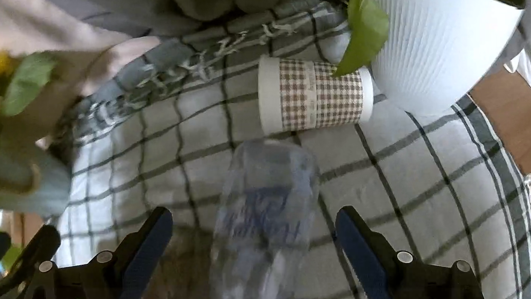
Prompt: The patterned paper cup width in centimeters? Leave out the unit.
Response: 5.4

